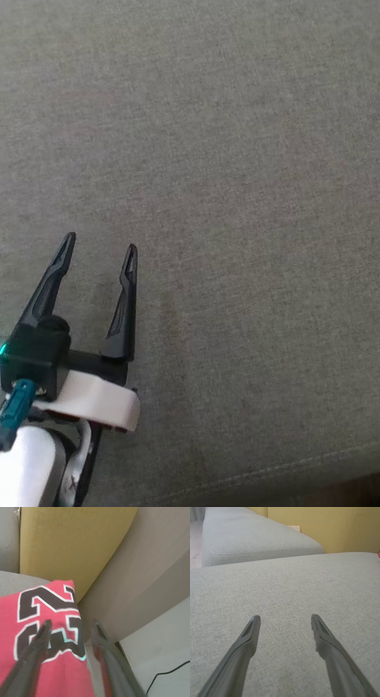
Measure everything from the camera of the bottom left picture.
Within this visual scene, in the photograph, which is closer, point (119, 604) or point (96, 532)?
point (96, 532)

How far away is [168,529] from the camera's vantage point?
37.4 centimetres

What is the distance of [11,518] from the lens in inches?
22.56

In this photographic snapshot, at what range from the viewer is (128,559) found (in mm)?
471

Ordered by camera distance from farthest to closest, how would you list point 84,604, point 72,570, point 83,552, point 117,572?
point 84,604
point 117,572
point 72,570
point 83,552

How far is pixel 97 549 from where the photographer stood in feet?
1.41

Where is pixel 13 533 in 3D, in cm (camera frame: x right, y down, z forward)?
(-34.1, -29.5, 51.2)

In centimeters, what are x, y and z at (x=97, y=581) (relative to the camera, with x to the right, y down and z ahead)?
(0.9, -8.5, 58.0)

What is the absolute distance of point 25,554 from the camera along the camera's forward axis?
421 millimetres

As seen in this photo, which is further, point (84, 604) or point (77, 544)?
point (84, 604)

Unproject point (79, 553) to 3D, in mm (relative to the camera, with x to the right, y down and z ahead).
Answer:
(-51, -151, 417)

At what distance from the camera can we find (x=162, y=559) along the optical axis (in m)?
0.39

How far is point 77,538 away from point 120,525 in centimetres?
13.0

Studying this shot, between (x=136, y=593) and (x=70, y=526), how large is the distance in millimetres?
277

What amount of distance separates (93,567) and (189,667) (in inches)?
19.42

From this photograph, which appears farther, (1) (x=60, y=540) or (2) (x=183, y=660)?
(2) (x=183, y=660)

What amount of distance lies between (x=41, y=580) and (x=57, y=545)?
11.6 centimetres

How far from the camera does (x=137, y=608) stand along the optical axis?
1.528 ft

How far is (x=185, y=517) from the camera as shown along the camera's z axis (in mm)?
339

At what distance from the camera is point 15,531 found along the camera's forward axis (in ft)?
1.73

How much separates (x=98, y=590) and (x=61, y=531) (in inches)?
11.27

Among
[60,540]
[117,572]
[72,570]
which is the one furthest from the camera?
[117,572]

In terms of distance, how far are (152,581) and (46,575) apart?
1.086 ft
